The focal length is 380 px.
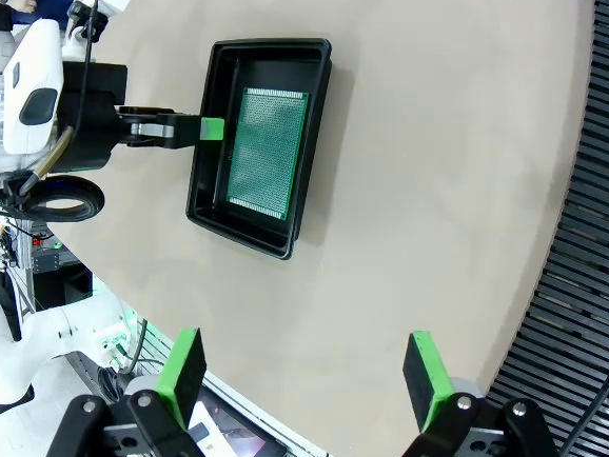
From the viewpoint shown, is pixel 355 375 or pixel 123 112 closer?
pixel 123 112

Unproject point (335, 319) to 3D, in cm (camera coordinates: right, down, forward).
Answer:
(2.8, 8.3, 33.6)

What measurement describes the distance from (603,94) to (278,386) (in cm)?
40.0

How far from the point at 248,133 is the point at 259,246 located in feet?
0.388

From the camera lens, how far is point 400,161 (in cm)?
28.8

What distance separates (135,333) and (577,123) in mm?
873

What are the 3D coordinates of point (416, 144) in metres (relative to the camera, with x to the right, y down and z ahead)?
(0.087, -0.065, 0.278)

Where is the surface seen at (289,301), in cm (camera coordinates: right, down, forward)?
(-1.5, 7.2, 36.5)

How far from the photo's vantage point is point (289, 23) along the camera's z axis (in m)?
0.330

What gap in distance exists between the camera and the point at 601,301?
0.191 meters

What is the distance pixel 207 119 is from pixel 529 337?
32.6 cm

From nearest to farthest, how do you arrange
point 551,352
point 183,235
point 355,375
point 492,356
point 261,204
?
1. point 551,352
2. point 492,356
3. point 355,375
4. point 261,204
5. point 183,235

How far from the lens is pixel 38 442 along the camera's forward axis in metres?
2.040

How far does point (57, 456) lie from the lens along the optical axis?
6.2 cm

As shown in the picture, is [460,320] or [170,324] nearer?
[460,320]

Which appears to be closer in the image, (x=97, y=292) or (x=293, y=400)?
(x=293, y=400)

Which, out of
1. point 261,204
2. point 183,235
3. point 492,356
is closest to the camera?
point 492,356

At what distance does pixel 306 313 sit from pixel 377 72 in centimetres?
22.7

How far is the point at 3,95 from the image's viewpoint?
18.3 cm

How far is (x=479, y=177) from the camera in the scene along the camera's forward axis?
25.3 cm

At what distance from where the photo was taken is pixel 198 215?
386mm

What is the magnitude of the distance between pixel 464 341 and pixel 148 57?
0.519m

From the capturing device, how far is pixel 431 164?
27.3 cm
